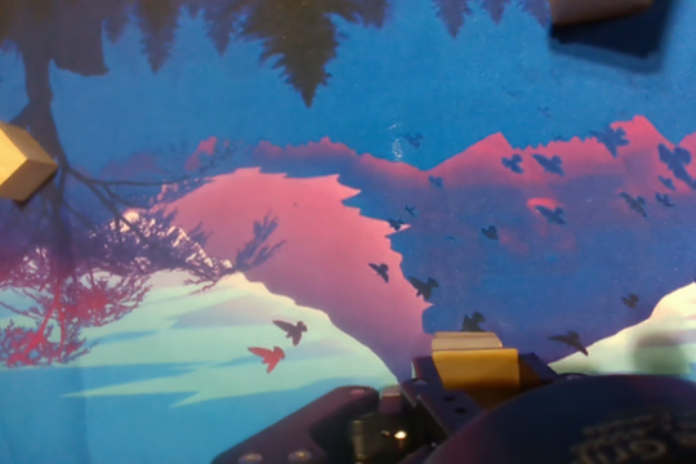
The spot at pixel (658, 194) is 0.0 inches above the work surface.
